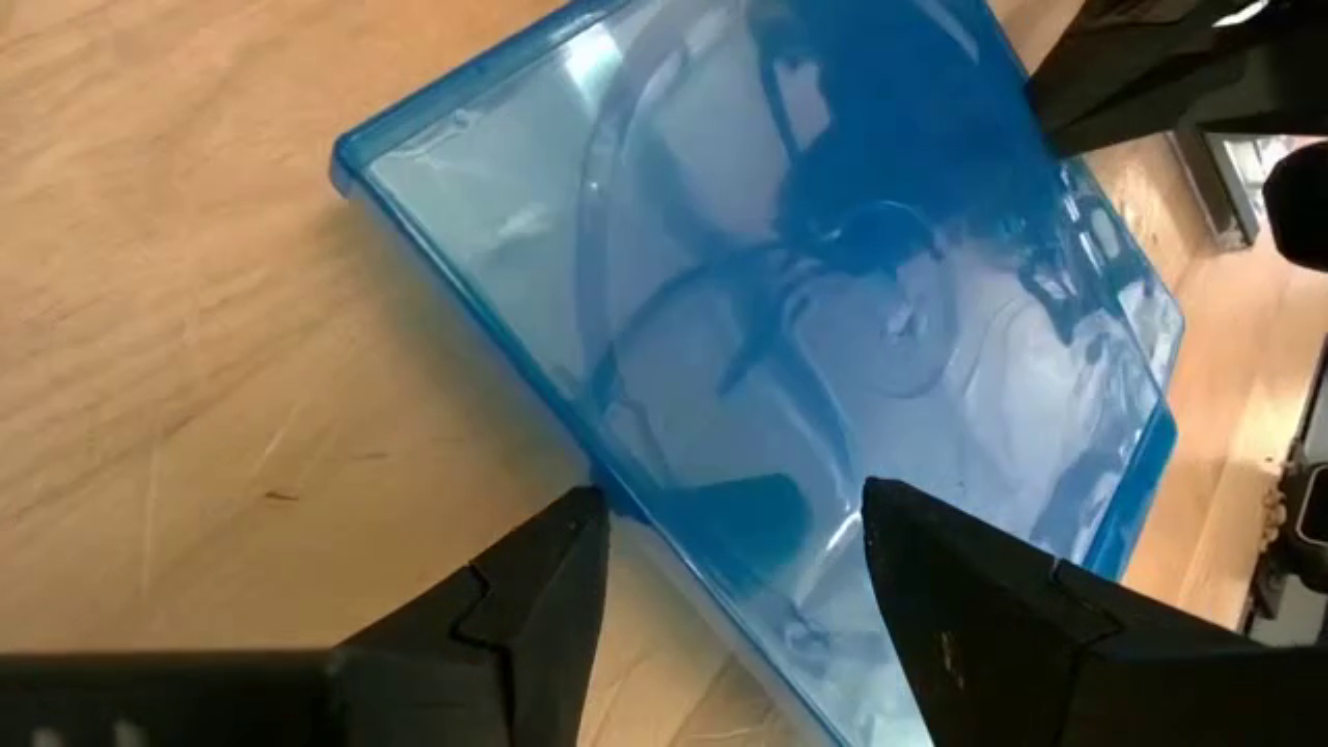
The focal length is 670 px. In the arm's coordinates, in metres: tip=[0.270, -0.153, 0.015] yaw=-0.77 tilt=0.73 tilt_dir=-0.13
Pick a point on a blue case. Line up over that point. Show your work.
Blue case: pixel (735, 200)
Where the gripper would land: (686, 490)
Gap right in the image ≈ 0.012 m
Gap up in the image ≈ 0.055 m
Image right, in the arm's axes = (cos(yaw), sin(yaw)) = (cos(-0.77), sin(-0.77)) = (0.718, -0.696)
Image up, in the arm's axes = (-sin(yaw), cos(yaw)) = (0.696, 0.718)
Move = gap right × image right + gap up × image up = 0.012 × (0.718, -0.696) + 0.055 × (0.696, 0.718) = (0.047, 0.031) m
Target = tip + move = (0.270, -0.153) + (0.047, 0.031) = (0.317, -0.122) m
Distance to move = √(0.047² + 0.031²) = 0.056 m
Lined up to begin with (within 0.02 m)? 0.056 ≥ 0.02, so no
